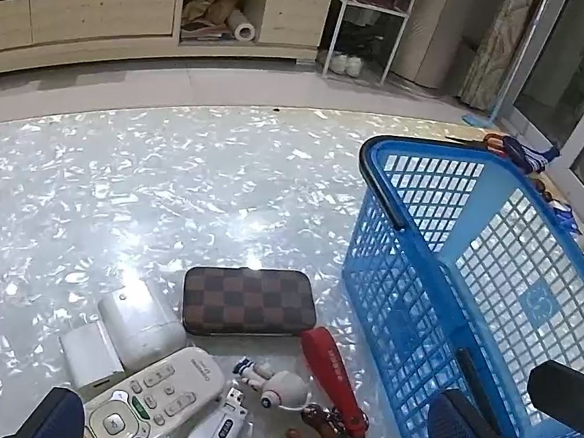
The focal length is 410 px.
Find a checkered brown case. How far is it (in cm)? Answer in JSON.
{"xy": [248, 300], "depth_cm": 33.5}
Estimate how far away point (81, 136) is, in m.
0.459
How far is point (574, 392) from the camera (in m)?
0.105
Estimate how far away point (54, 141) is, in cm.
44.5
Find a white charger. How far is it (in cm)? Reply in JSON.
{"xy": [90, 356], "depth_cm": 27.3}
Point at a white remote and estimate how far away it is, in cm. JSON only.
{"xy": [144, 413], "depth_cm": 25.6}
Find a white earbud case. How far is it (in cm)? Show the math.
Pixel: (137, 322)
Edges: (110, 337), (170, 307)
Apparent size = sqrt((170 - 110)^2 + (337 - 307)^2) = 67 px
True size: about 5.1 cm
Distance from the camera = focal length * true size / apparent size = 410 * 5.1 / 67 = 31.2 cm
